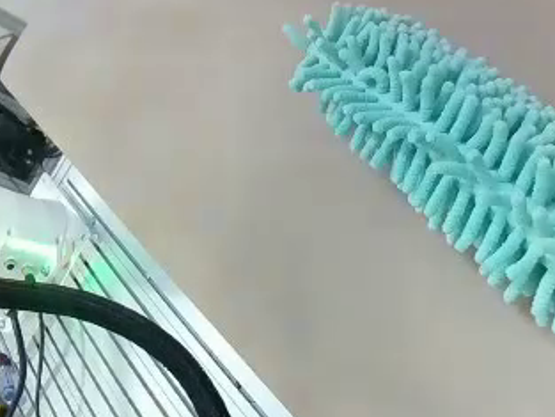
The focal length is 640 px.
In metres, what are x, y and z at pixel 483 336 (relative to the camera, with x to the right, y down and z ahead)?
(0.115, 0.069, 0.340)

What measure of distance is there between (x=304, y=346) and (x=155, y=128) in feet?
0.965

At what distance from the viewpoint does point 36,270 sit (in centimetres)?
87.3

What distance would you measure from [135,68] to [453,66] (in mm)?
386

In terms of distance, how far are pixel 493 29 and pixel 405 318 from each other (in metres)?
0.209

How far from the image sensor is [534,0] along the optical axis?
0.407 metres

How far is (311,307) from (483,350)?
12.3 centimetres

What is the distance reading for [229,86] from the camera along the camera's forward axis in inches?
22.19

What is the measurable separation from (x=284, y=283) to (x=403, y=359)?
109mm

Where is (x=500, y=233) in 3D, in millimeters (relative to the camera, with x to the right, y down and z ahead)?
(124, 11, 344)

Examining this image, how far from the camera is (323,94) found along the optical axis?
1.555 feet

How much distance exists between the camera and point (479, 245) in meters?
0.353

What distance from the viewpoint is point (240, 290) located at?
1.516 feet

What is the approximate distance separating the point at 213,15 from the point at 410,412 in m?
0.441

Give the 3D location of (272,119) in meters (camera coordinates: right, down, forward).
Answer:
(-0.004, -0.071, 0.512)

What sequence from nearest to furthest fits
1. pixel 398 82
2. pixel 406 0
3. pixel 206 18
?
pixel 398 82 → pixel 406 0 → pixel 206 18

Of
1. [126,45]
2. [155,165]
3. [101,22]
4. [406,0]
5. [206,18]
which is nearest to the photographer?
[406,0]

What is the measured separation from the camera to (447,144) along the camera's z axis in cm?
38.0

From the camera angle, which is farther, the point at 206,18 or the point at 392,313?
the point at 206,18

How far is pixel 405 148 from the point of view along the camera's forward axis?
402 millimetres

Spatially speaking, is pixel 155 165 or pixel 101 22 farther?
pixel 101 22

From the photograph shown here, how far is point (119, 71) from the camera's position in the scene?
0.697 meters

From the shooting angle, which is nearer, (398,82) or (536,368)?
(536,368)
